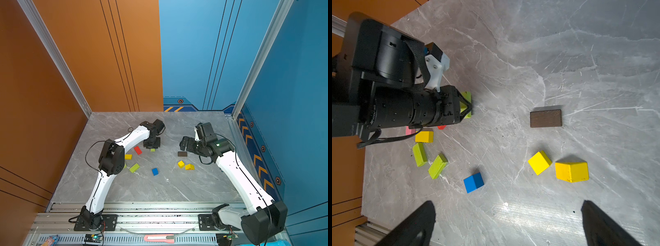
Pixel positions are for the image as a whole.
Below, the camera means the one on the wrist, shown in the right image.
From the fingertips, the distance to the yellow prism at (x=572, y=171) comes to 7.6 in.
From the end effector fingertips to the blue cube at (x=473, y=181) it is 10.2 in.
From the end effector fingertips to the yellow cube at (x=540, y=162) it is 7.4 in.
